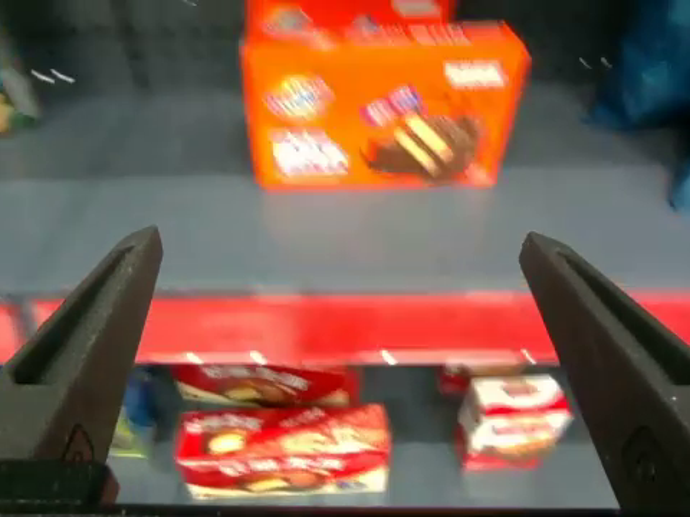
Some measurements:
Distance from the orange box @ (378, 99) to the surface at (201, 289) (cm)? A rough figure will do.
17 centimeters.
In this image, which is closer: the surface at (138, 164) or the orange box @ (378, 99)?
The orange box @ (378, 99).
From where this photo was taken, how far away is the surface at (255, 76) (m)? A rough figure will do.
0.29 meters.
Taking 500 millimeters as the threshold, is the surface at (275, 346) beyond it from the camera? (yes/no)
No.
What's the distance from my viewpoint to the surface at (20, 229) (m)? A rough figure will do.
0.32 meters.
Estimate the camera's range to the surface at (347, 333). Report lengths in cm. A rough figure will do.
29 centimeters.
